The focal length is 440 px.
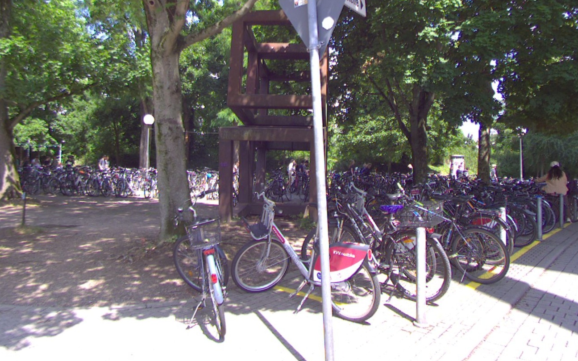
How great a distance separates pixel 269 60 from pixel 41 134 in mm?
32340

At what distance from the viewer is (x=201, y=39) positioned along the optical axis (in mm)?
6160

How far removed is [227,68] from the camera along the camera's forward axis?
3227 centimetres

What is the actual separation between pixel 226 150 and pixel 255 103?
1221mm

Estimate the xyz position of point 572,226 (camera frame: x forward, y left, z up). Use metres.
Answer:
(11.34, -6.92, -1.06)

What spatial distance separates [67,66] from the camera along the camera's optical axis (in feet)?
38.5

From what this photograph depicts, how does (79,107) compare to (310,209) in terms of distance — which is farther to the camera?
(79,107)

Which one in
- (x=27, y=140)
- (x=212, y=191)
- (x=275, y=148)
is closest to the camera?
(x=212, y=191)

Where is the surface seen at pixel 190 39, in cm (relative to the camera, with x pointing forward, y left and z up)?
(610, 140, 193)

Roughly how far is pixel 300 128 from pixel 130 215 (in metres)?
5.09

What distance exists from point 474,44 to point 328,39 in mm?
7469

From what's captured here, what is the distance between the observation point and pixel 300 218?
11.0 m

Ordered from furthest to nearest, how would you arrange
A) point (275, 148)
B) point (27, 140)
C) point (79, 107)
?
point (27, 140)
point (79, 107)
point (275, 148)

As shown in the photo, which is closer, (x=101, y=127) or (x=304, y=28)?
(x=304, y=28)

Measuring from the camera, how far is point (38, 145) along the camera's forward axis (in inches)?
1533

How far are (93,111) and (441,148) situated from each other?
30.3 metres

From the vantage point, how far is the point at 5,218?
10599mm

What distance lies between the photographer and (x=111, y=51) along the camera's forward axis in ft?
40.1

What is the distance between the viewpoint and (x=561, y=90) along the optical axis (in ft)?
37.5

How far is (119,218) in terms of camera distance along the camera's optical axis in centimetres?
1113

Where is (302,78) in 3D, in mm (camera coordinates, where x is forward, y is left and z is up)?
(13921, -425, 3131)

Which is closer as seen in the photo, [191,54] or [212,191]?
[212,191]

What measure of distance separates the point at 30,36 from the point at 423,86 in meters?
9.19
